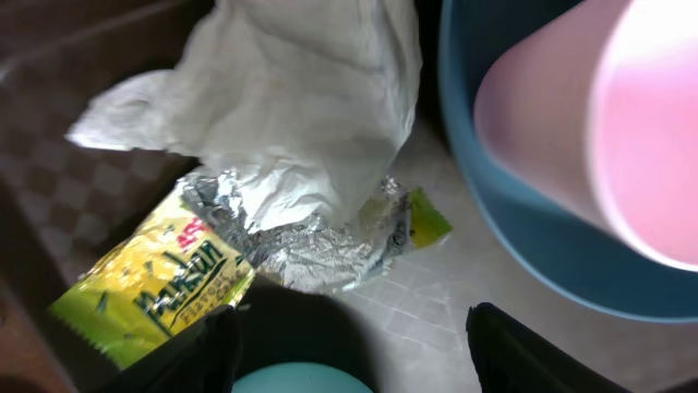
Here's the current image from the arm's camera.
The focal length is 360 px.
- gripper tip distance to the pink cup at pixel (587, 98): 8 centimetres
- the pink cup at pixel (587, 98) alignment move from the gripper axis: Right: 5 centimetres; up: 6 centimetres
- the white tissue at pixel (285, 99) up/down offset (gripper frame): Up: 5 centimetres
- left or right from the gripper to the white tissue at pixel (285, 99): Left
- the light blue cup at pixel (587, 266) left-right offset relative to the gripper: Right: 10 centimetres
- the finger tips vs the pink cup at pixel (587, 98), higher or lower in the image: Lower
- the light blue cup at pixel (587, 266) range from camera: 15 centimetres
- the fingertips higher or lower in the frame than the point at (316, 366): Higher
